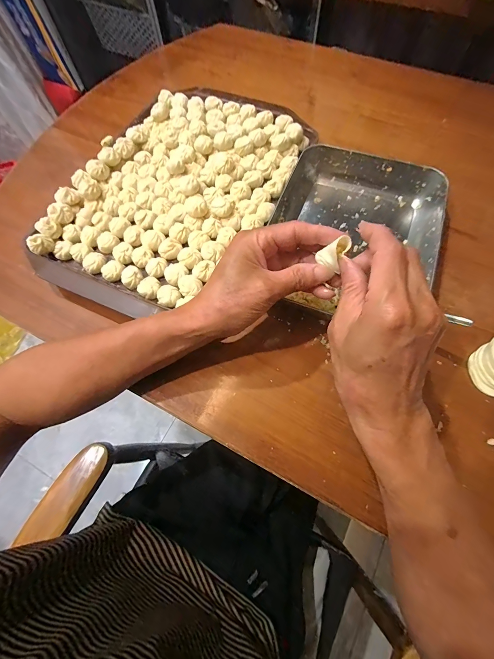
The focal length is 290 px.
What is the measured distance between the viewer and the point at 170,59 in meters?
0.593

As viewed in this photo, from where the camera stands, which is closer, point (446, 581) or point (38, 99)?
point (446, 581)

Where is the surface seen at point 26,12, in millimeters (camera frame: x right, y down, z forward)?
(-736, -1057, 974)

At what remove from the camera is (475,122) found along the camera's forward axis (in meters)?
0.496

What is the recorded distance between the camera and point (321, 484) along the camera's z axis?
28.9 cm

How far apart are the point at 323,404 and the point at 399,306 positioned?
0.160 m

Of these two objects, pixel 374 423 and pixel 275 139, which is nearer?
pixel 374 423

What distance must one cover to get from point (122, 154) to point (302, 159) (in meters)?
0.272

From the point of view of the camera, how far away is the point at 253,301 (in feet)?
0.802

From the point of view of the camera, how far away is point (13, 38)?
102.2 cm

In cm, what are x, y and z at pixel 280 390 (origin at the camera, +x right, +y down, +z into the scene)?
(3.8, 6.8, 32.5)

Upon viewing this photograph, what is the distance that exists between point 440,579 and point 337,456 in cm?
11.1

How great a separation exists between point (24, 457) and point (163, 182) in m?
1.097

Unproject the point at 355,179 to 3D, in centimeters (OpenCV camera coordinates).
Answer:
(15.9, -21.9, 42.6)

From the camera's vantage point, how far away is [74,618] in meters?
0.239

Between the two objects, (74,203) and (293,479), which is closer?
(293,479)

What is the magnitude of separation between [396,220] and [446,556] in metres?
0.384

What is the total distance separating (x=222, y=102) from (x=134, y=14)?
825mm

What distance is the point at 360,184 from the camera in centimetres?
42.7

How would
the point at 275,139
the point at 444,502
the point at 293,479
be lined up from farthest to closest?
the point at 275,139 > the point at 293,479 > the point at 444,502

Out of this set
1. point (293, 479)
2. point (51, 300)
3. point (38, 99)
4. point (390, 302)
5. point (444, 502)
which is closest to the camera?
point (390, 302)

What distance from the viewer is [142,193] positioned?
419 mm

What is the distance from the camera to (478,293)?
36.2 cm
